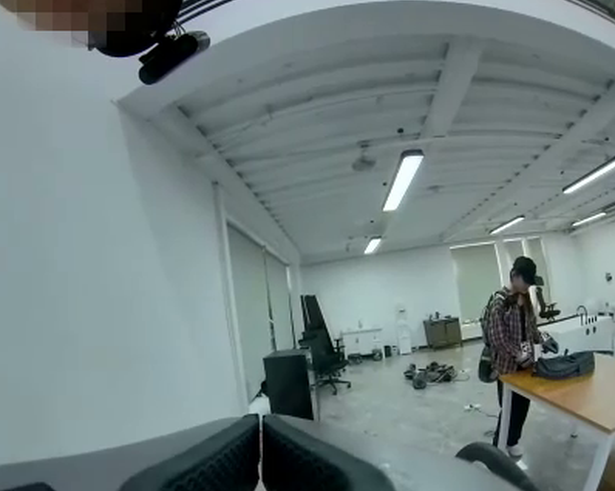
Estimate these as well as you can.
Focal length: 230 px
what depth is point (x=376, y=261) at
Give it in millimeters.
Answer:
5601 millimeters
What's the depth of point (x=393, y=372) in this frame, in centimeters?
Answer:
407.7 centimeters
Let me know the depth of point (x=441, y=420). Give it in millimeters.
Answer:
2043 millimeters
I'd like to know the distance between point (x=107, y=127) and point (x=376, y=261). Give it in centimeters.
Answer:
546.1 centimeters
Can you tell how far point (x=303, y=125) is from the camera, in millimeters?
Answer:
1959 millimeters
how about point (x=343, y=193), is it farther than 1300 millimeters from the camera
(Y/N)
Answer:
Y
